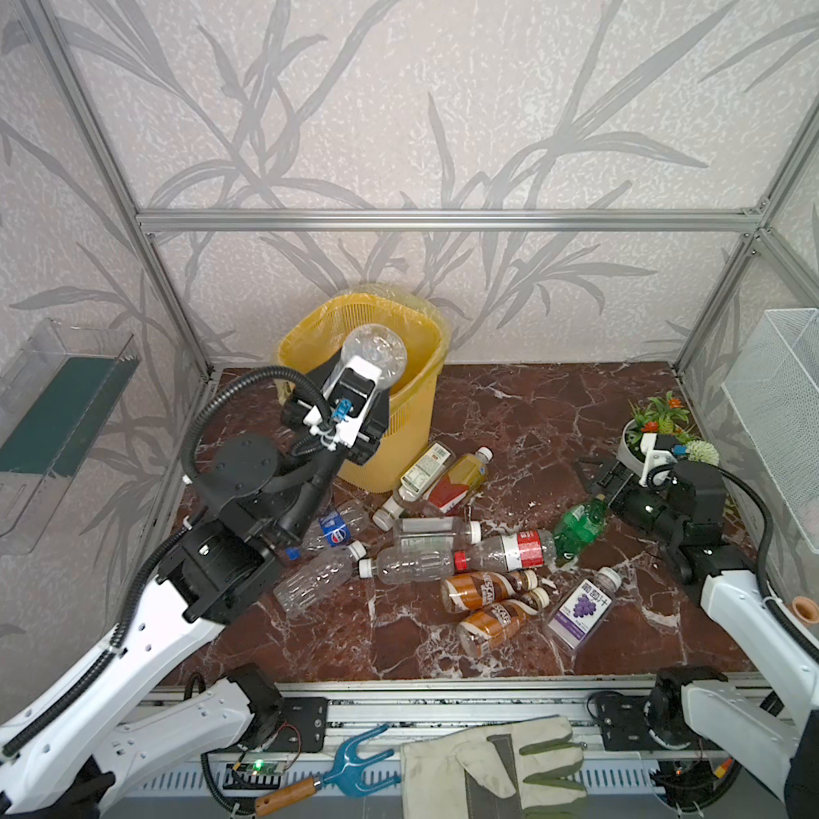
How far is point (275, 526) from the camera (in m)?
0.44
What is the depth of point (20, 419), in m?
0.71
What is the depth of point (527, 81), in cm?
80.3
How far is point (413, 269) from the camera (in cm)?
107.4
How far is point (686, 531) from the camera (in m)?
0.64
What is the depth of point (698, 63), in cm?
78.6
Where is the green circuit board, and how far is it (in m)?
(267, 772), 0.717 m
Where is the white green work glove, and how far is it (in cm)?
(507, 767), 70.6 cm
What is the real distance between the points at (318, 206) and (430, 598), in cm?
75.4
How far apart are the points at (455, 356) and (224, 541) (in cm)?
88.1
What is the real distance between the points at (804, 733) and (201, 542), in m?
0.54
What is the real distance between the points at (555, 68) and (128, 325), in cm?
88.4
